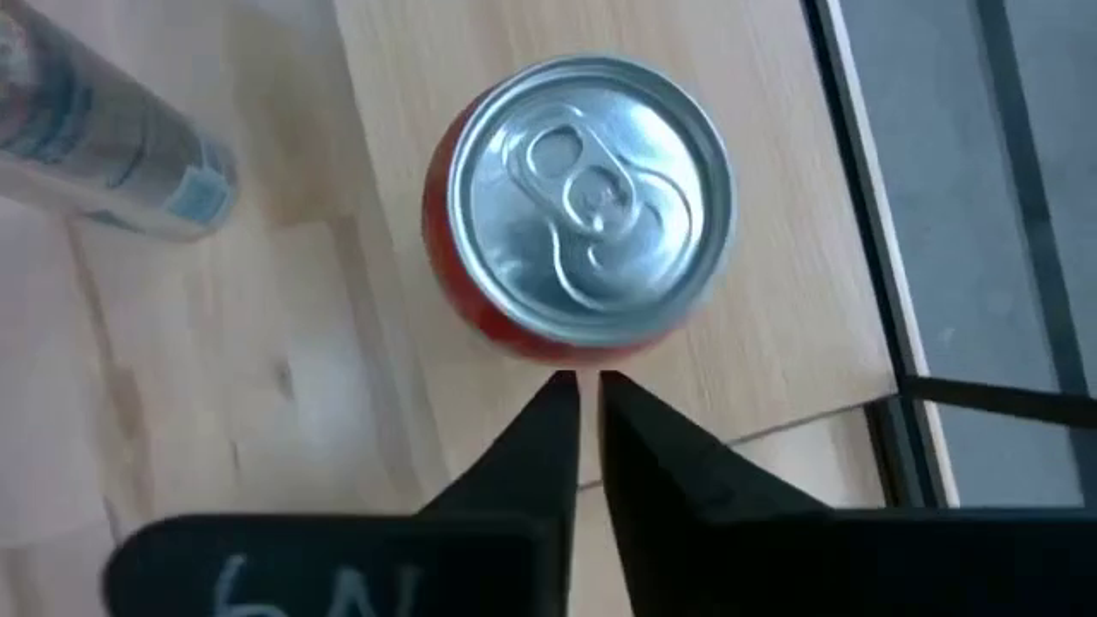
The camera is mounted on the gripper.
<question>Which direction of camera yaw, left or right, would bring the thin black frame bar at (857, 163) closer to the middle of the image?</question>
<answer>right</answer>
<question>If a detector's box for the red can at (583, 191) landed squarely on the thin black frame bar at (857, 163), is the box displaced to the left or right of where it belongs?</question>
<answer>right</answer>
